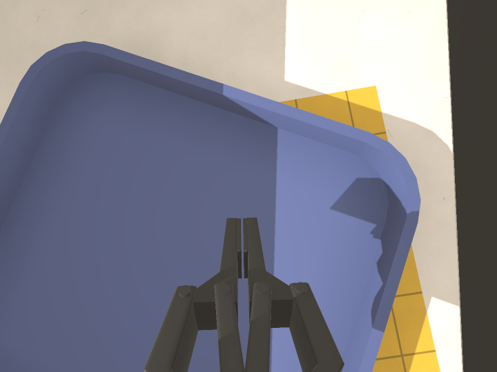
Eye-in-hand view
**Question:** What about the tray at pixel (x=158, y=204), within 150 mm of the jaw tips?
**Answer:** yes

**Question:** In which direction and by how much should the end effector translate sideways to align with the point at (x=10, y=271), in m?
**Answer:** 0.170 m to the left

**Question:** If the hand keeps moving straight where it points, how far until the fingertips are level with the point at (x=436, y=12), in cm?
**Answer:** 14.6 cm

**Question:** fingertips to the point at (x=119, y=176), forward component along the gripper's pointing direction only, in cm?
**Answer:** 7.4 cm

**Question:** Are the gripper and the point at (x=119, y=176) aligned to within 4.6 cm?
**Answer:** no

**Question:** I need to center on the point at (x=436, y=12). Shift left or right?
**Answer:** right

